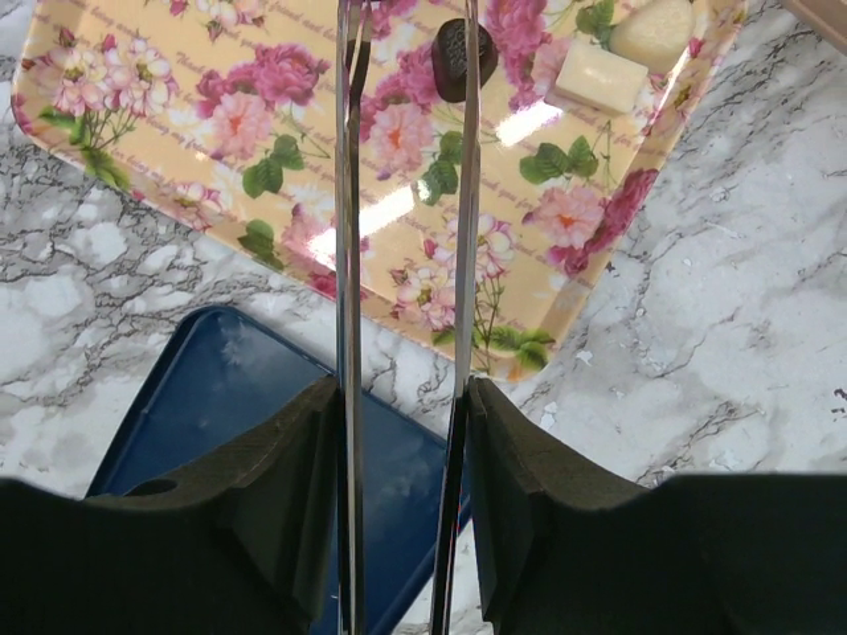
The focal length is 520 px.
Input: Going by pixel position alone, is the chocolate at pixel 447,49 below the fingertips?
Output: No.
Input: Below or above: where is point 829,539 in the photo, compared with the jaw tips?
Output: Below.
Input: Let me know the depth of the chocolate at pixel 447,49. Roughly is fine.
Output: 229mm.
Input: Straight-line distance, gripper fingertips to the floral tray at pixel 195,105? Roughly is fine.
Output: 201mm.
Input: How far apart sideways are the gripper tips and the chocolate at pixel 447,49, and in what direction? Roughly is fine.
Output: Right 16mm.
